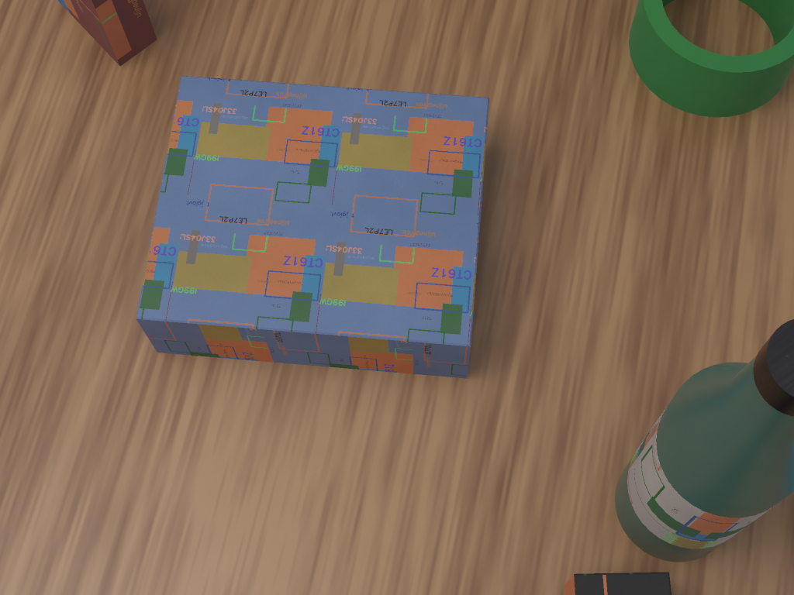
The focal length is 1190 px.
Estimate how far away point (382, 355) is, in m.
0.610
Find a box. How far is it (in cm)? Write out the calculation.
Location: (318, 227)
Opposite edges: (155, 211), (478, 238)
Span in pixels = sqrt((478 - 155)**2 + (238 - 211)**2) = 324 px
True span ~ 16.7 cm
Depth = focal length * true span / span in pixels = 1190 * 16.7 / 324 = 61.3 cm
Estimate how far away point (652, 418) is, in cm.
62.3
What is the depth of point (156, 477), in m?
0.617
